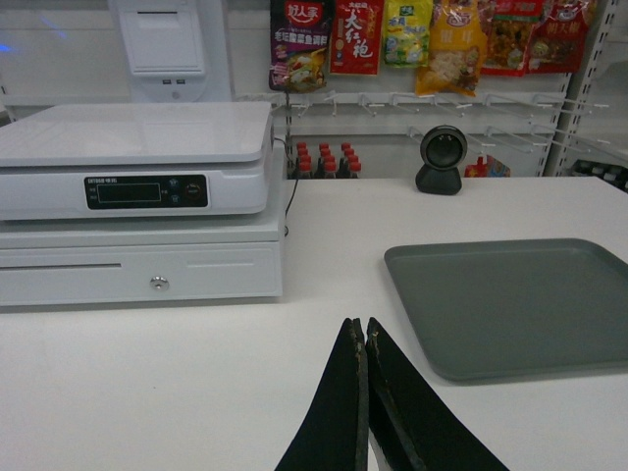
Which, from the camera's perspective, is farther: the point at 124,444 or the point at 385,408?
the point at 124,444

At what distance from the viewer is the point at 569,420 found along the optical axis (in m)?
0.360

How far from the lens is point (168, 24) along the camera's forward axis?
2.040 ft

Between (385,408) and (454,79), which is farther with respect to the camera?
(454,79)

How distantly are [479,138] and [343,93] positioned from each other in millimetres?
472

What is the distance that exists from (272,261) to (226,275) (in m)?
0.058

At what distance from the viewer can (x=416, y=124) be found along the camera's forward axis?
1251mm

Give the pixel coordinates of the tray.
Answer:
(515, 304)

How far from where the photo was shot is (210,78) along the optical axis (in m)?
0.696

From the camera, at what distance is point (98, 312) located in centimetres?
48.2

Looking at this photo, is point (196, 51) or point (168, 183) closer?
point (168, 183)

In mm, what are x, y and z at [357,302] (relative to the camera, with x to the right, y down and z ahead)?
(44, 75, 506)

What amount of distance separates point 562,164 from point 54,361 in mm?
1489

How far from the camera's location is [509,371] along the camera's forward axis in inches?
15.69

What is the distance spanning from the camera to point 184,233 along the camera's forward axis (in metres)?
0.444

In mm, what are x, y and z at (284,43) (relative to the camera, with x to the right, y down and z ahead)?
(-108, -554, 1089)

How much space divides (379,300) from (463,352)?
0.407 feet

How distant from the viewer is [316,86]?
1.134 meters
